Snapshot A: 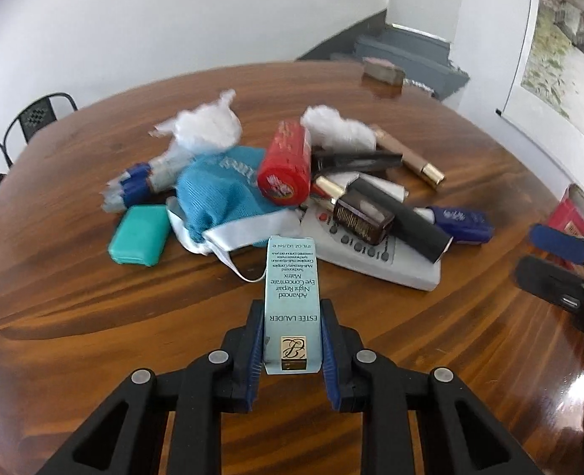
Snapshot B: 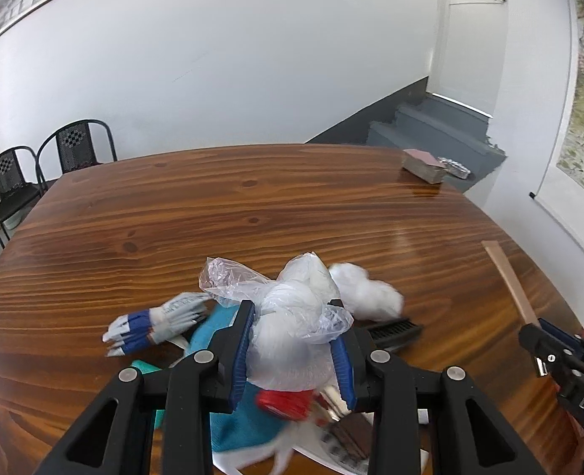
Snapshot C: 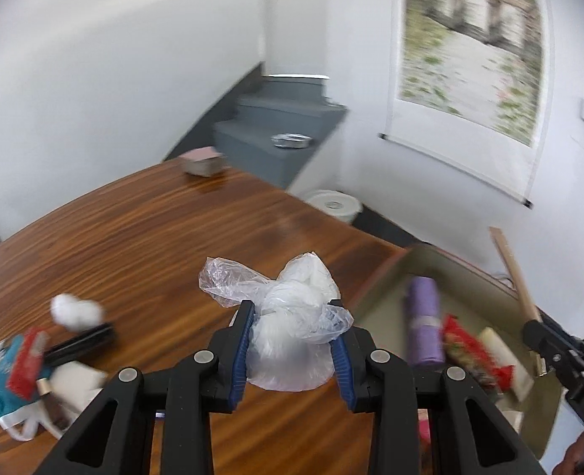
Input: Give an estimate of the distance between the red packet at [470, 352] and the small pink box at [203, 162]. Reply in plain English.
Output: The small pink box at [203, 162] lies at a distance from the red packet at [470, 352] of about 59.7 centimetres.
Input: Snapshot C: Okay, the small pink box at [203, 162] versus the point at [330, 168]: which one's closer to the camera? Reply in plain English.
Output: Of the two, the small pink box at [203, 162] and the point at [330, 168], the one nearest the camera is the small pink box at [203, 162].
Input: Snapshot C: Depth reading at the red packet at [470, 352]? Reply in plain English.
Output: The red packet at [470, 352] lies at roughly 19.4 centimetres from the camera.
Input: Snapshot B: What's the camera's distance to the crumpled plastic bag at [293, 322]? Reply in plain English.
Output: Relative to the camera, the crumpled plastic bag at [293, 322] sits at a depth of 9.8 centimetres.
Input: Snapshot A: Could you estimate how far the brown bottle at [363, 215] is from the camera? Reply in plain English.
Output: Seen from the camera, the brown bottle at [363, 215] lies at a depth of 15.4 centimetres.
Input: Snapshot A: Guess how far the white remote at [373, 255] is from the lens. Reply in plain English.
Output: The depth of the white remote at [373, 255] is 15.9 centimetres.
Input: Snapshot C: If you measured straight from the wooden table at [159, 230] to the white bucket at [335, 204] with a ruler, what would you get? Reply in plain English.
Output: A string stretched from the wooden table at [159, 230] to the white bucket at [335, 204] would measure 106.1 centimetres.
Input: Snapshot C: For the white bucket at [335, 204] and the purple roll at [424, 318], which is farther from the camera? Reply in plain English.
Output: Comparing how far the white bucket at [335, 204] and the purple roll at [424, 318] are from the camera, the farther is the white bucket.
